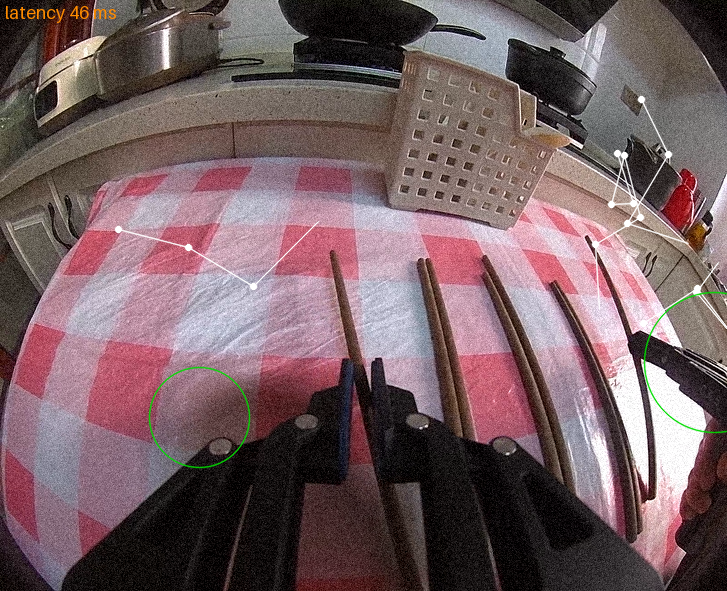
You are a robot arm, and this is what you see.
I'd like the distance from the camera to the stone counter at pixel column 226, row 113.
22.4 cm
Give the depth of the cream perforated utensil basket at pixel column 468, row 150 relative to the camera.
20.1 cm
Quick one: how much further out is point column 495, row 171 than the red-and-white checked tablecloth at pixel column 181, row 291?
5.3 cm
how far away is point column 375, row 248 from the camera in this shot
21.1 cm
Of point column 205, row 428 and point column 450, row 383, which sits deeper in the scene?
point column 450, row 383
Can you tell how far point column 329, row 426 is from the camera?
7.9 cm
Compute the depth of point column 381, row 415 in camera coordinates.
8.1 cm
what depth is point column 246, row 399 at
12.5 cm
